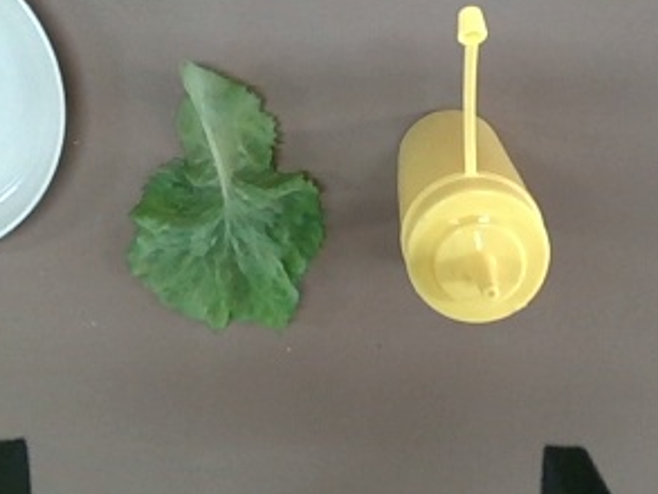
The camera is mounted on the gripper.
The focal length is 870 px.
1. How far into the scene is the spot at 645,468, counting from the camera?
59.2 centimetres.
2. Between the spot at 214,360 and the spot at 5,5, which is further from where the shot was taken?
The spot at 214,360.
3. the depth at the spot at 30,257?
56.3 centimetres.
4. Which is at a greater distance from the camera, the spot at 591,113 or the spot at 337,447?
The spot at 337,447.
